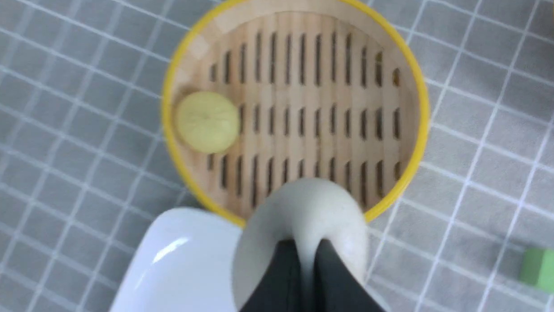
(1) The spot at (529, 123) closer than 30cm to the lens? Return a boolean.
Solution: False
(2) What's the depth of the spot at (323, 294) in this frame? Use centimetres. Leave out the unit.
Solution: 8.6
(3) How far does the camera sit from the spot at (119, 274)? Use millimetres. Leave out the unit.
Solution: 413
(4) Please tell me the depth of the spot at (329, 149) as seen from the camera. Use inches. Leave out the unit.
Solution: 14.1
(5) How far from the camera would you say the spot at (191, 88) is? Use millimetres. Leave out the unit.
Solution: 371
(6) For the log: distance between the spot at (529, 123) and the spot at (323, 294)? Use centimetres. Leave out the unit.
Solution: 35.8
